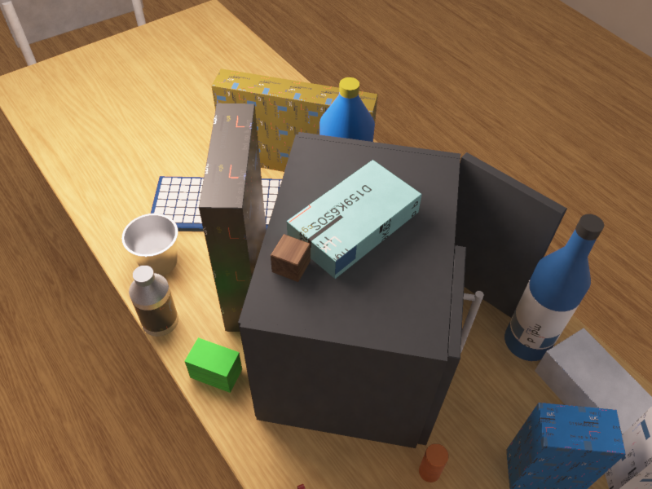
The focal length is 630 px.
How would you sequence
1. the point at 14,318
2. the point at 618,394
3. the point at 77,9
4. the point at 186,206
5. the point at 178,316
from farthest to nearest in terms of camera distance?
the point at 14,318 → the point at 77,9 → the point at 186,206 → the point at 178,316 → the point at 618,394

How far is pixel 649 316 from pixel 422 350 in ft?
5.866

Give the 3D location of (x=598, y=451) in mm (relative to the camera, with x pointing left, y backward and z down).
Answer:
(-326, -749, 247)

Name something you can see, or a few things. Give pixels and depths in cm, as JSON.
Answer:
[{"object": "cup", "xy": [151, 241], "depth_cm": 111.8}, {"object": "bottle", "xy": [553, 293], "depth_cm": 86.4}, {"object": "block", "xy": [213, 364], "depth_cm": 93.3}, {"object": "box", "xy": [592, 379], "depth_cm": 91.8}]

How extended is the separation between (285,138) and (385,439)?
580 mm

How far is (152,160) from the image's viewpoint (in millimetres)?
1273

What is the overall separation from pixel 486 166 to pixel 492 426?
0.387 meters

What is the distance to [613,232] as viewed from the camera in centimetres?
240.6

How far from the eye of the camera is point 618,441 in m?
0.757

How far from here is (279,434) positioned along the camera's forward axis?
92.6 centimetres

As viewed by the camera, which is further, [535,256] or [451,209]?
[535,256]

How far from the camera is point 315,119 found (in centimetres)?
113.1

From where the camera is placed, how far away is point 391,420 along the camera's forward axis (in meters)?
0.853

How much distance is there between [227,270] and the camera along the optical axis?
2.939 feet

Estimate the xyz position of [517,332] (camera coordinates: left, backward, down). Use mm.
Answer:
(-298, -979, 138)

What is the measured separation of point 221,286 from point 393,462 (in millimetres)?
357

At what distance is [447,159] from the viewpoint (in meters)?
0.901

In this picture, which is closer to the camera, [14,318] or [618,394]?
[618,394]
